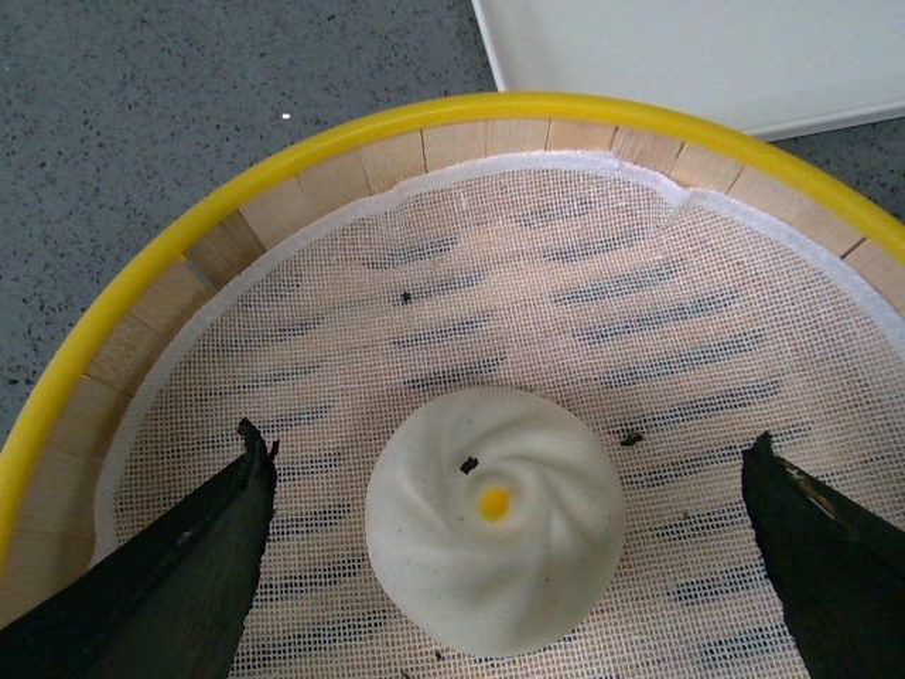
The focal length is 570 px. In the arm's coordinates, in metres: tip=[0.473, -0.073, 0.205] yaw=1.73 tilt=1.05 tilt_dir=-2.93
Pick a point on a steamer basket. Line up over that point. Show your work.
Steamer basket: at (64, 430)
Where the gripper would land: (500, 484)
Gap right in the image: about -0.093 m
Gap up in the image: about 0.012 m
Image right, in the arm's axes = (cos(yaw), sin(yaw)) = (cos(1.73), sin(1.73)) = (-0.159, 0.987)
Image up, in the arm's axes = (-sin(yaw), cos(yaw)) = (-0.987, -0.159)
Move = gap right * image right + gap up * image up = -0.093 * (-0.159, 0.987) + 0.012 * (-0.987, -0.159) = (0.003, -0.094) m
Target = tip + move = (0.473, -0.073) + (0.003, -0.094) = (0.476, -0.167) m
Distance to move = sqrt(0.003^2 + (-0.094)^2) = 0.094 m
Lined up before moving (within 0.02 m)? 0.094 >= 0.02, so no
